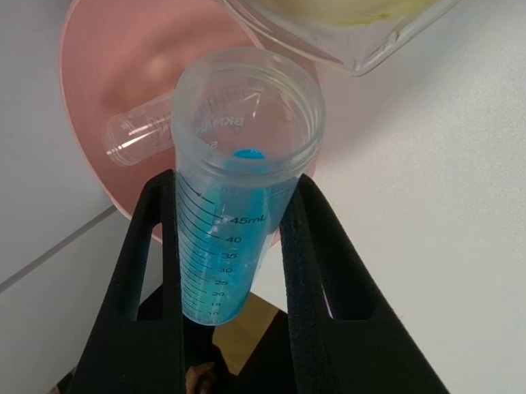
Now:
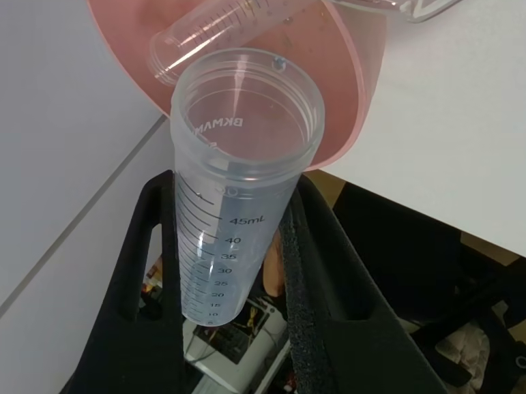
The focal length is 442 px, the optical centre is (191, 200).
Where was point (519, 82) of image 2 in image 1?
[428, 210]
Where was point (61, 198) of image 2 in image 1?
out of view
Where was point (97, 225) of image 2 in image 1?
[3, 315]
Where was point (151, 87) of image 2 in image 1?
[102, 166]
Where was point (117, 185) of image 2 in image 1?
[37, 275]
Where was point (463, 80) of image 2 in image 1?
[382, 204]
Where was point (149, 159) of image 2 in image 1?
[76, 256]
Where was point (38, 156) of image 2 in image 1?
out of view
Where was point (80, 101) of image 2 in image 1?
[22, 175]
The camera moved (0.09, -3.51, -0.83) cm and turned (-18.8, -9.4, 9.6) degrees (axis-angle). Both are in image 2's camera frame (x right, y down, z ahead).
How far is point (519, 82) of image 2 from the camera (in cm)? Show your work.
In image 1: (428, 210)
Lens distortion: small
Corrected for the turn = (428, 210) rotated by (18.8, 9.4, -9.6) degrees = (537, -2)
Parallax in y = -2 - 82 = -84 px
Pixels from centre = -2 - 200 = -202 px
Depth = (focal length * move down - pixels from centre * move ahead) / parallax = (442 * (-3.51) - (-202) * (-0.83)) / (-84) = (-1551.42 - 167.66) / (-84) = -1719.08 / (-84) = 20.5 cm
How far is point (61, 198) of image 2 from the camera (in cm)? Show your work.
In image 1: out of view, so can't triangulate
Depth by eye ≈ 36.1 cm
